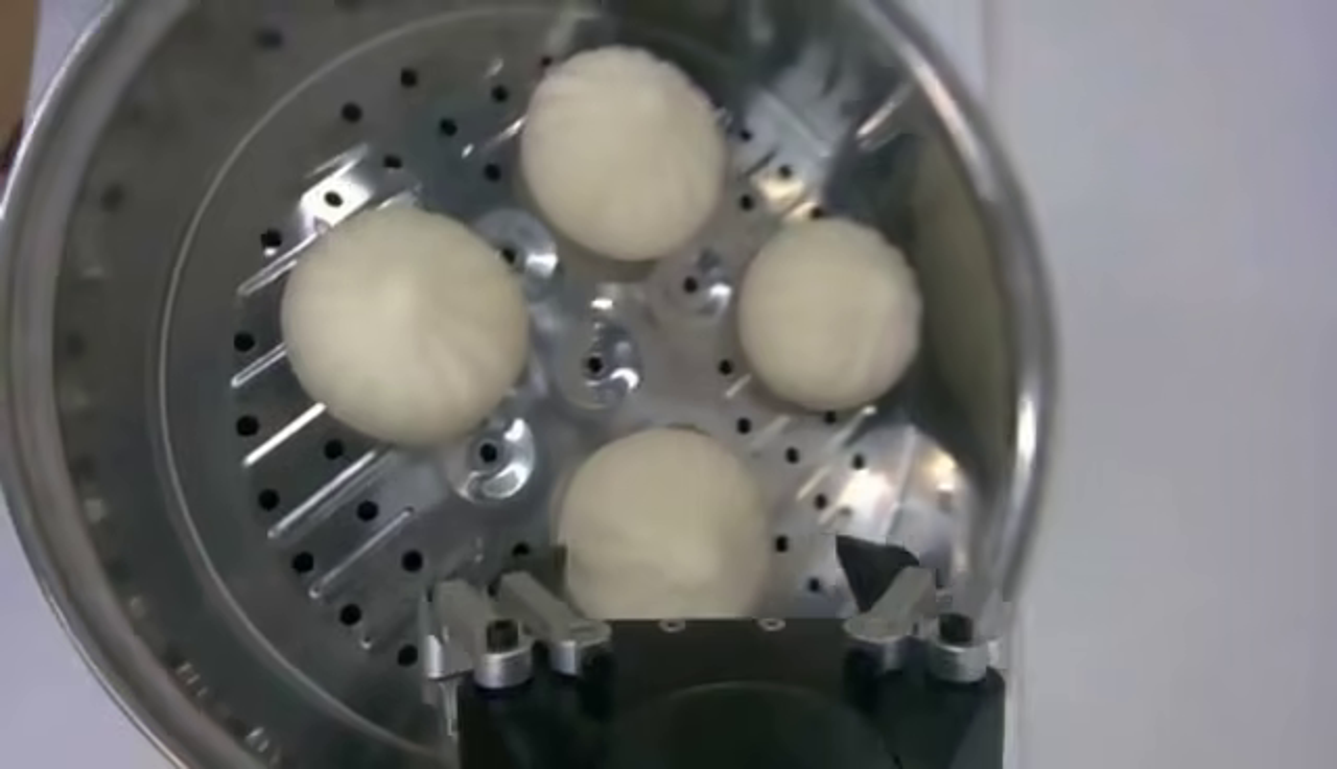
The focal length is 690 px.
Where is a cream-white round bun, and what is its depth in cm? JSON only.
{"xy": [406, 318], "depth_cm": 19.9}
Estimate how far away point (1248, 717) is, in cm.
35.1
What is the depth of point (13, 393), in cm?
15.3
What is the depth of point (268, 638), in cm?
21.6
